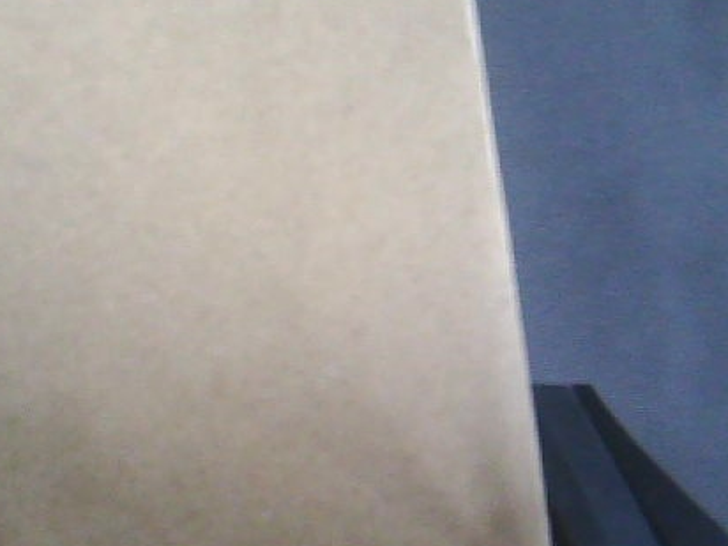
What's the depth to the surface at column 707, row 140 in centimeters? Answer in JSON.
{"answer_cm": 43.3}
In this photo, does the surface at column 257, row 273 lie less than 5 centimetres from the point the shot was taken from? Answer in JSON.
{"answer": false}
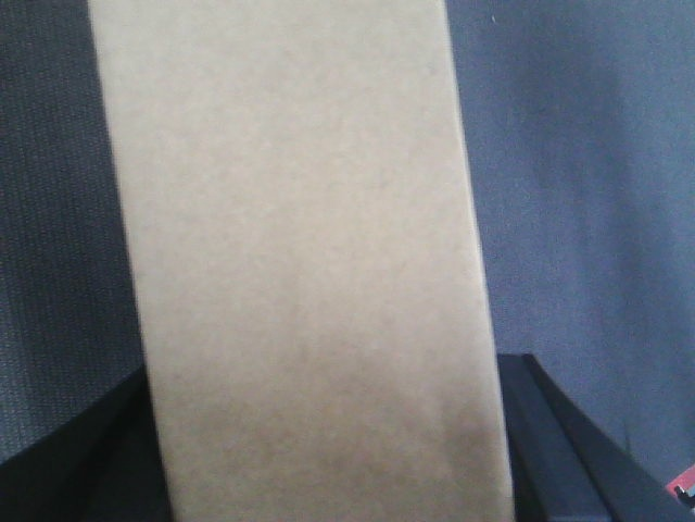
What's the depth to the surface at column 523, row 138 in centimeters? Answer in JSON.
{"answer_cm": 36.7}
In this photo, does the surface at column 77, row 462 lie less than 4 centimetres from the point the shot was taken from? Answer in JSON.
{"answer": false}
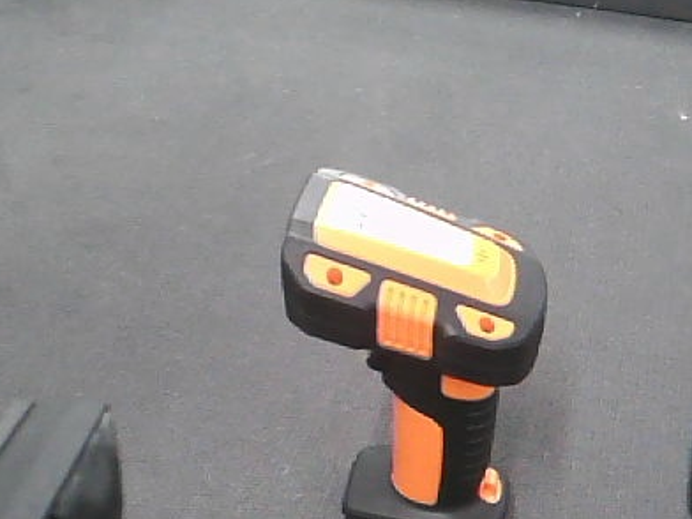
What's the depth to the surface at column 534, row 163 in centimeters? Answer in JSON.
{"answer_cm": 66.4}
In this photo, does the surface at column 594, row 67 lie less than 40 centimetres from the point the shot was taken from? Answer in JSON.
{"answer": false}
